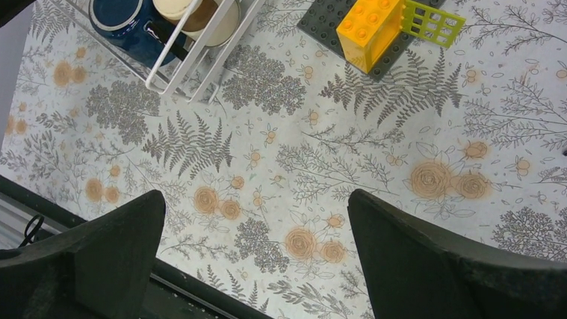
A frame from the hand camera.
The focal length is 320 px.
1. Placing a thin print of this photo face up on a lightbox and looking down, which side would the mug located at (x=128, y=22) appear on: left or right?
Left.
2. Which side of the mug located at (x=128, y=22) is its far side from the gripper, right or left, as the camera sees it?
Left.
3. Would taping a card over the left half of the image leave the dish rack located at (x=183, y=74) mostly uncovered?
No.
